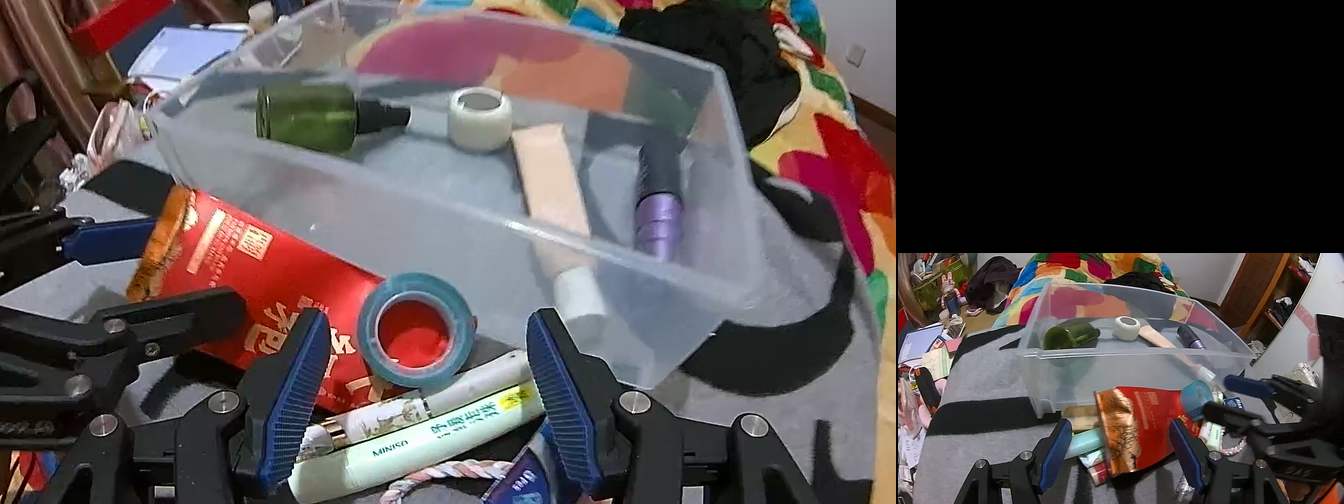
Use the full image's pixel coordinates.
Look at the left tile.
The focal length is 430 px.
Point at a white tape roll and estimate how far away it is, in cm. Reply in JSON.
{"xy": [480, 118], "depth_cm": 23.9}
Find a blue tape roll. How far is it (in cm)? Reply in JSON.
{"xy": [417, 328], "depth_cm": 14.6}
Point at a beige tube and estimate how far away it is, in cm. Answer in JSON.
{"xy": [549, 184], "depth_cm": 21.4}
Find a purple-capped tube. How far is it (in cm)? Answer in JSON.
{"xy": [659, 203], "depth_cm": 18.5}
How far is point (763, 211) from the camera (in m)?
0.189
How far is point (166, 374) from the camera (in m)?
0.159
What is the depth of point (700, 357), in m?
0.151
